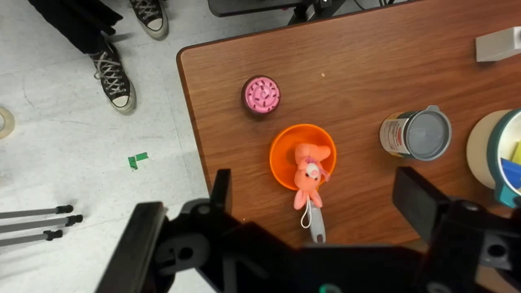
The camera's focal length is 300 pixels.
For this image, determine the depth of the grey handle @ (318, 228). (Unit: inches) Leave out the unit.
15.6
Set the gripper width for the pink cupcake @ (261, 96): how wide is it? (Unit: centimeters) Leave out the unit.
4.7
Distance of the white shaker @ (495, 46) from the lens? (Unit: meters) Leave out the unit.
0.414
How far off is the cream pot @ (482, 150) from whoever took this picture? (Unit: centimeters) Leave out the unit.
41.6
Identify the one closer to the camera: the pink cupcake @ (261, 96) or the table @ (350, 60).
pink cupcake
